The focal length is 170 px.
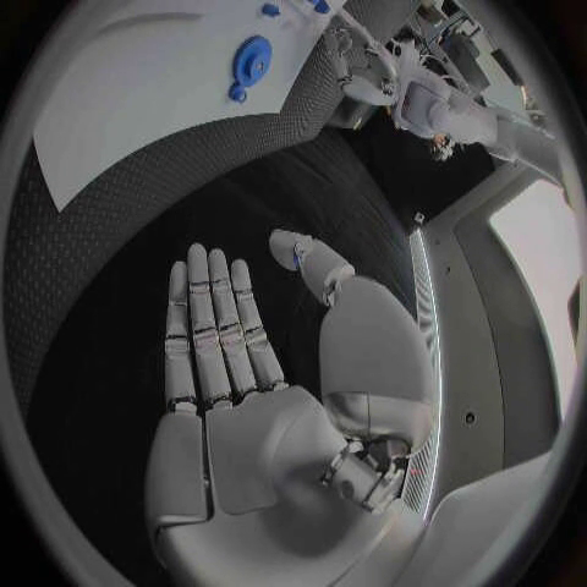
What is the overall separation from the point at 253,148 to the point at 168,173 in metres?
0.229

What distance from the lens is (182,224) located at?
23.6 cm

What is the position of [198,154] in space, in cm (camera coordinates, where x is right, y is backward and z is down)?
(-14.1, -19.8, -17.2)

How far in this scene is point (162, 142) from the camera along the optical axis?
126 millimetres

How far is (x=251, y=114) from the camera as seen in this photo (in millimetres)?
221

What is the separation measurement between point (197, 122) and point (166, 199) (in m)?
0.109

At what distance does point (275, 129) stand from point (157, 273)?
37.2 cm

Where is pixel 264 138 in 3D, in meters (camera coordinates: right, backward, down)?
(-0.060, -0.330, -0.300)

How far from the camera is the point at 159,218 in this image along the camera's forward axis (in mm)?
208

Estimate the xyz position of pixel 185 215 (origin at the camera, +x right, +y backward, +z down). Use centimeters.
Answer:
(-18.2, -24.1, -10.7)

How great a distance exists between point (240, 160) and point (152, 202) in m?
0.219

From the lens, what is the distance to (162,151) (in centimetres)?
13.4

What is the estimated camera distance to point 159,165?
14.6 centimetres

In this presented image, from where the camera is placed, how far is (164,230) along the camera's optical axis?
212mm

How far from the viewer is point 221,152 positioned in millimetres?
243

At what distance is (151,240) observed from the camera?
195 mm
